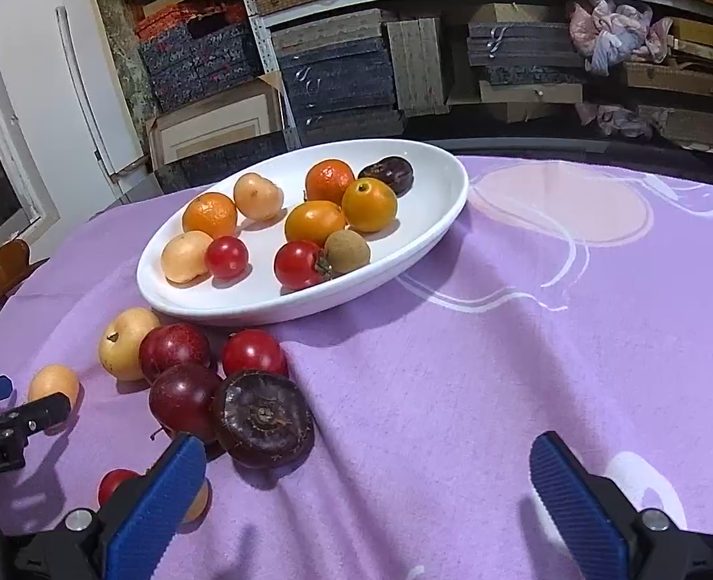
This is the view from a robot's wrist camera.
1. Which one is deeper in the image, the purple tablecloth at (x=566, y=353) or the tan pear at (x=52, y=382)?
The tan pear.
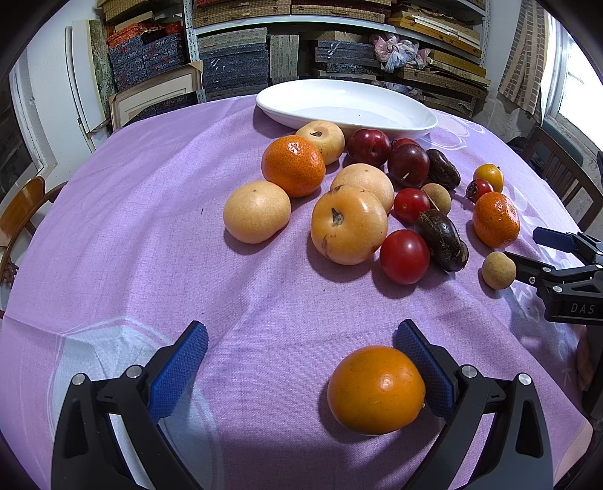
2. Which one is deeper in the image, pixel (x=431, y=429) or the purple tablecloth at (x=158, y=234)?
The purple tablecloth at (x=158, y=234).
